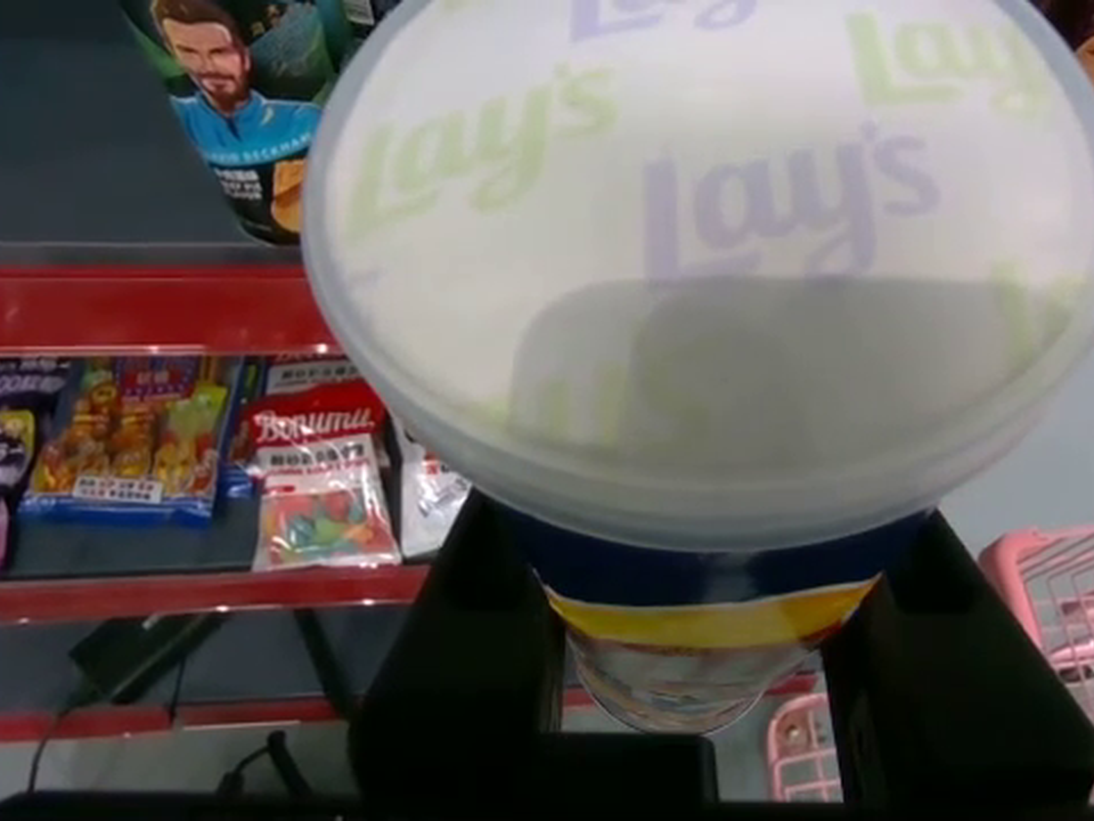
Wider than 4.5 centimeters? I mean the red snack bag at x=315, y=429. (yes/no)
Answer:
yes
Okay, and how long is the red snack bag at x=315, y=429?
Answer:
~16.4 centimeters
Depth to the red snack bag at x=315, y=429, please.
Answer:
~69.3 centimeters
